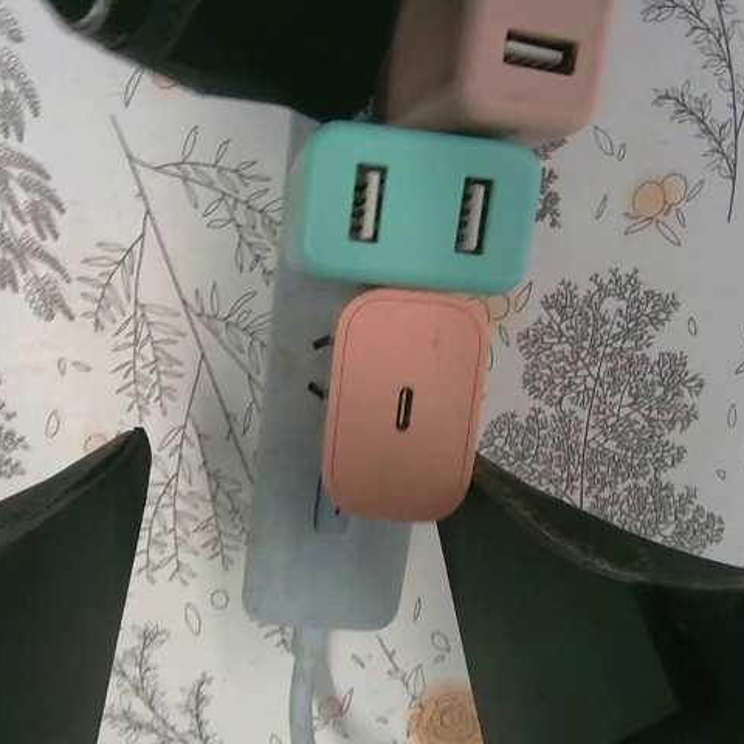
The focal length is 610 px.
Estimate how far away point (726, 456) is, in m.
0.193
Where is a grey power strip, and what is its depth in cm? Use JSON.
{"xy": [289, 535], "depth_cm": 15.9}
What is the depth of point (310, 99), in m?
0.116
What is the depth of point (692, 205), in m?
0.176
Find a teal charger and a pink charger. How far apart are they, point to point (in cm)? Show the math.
Teal charger: pixel (419, 210), depth: about 10.0 cm
Pink charger: pixel (493, 62), depth: about 9.3 cm
Gap in the image plane: about 2.4 cm
Depth gap = 10.0 - 9.3 = 0.7 cm
Total distance = sqrt(gap in the image plane^2 + depth gap^2) = sqrt(2.4^2 + 0.7^2) = 2.5 cm
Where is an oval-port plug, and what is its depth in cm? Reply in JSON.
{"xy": [408, 406], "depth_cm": 11.2}
